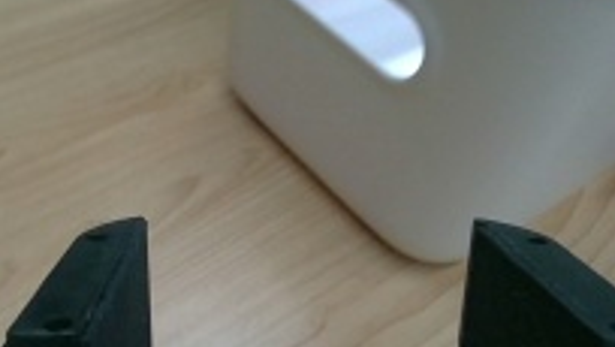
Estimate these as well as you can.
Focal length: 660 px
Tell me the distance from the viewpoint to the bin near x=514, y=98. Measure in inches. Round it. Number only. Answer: 9
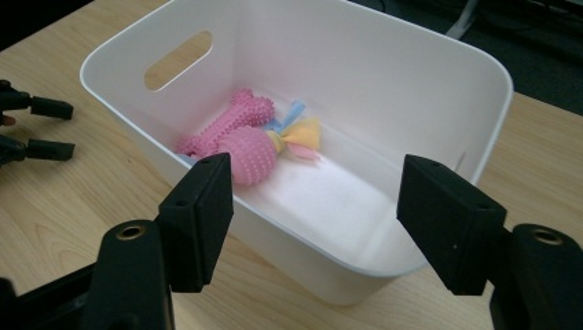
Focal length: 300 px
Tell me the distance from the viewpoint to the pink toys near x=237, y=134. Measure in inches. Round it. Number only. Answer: 11
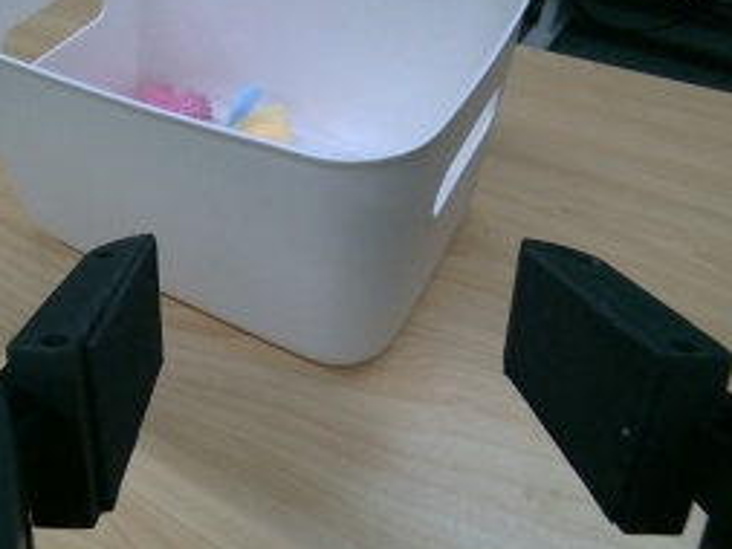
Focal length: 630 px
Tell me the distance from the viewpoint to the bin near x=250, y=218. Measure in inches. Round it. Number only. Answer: 10
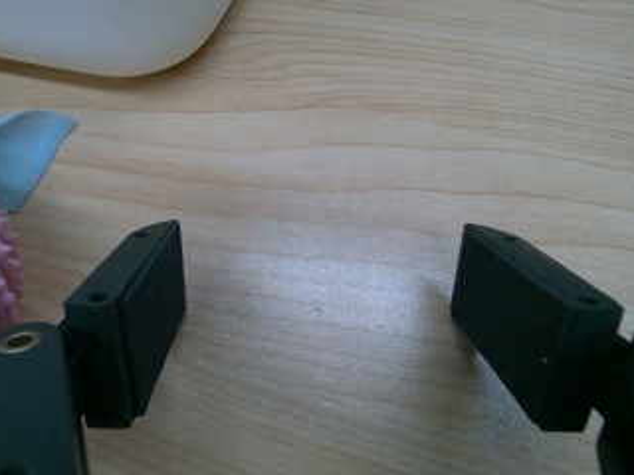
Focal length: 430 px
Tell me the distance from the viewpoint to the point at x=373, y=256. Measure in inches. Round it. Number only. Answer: 4
